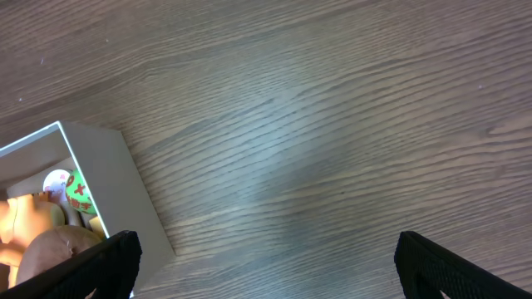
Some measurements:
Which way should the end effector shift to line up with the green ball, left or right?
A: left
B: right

A

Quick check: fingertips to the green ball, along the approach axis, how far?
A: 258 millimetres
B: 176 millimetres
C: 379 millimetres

B

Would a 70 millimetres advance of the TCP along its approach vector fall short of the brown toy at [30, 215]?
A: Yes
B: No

A

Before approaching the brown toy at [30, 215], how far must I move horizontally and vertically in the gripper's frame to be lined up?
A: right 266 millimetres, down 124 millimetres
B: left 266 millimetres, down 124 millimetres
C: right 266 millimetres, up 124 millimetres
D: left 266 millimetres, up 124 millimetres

B

